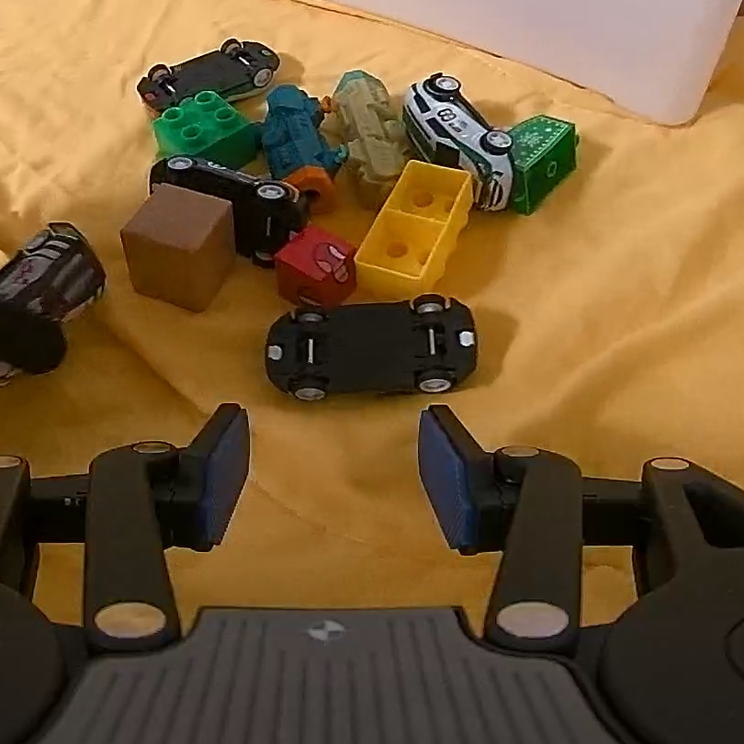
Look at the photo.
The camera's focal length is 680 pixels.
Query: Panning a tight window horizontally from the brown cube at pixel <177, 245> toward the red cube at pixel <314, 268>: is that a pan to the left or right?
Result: right
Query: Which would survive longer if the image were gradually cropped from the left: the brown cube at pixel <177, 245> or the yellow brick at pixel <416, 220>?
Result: the yellow brick
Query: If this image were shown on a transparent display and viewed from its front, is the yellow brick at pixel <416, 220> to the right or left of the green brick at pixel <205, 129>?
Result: right
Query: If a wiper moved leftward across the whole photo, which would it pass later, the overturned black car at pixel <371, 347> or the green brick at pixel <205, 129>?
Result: the green brick
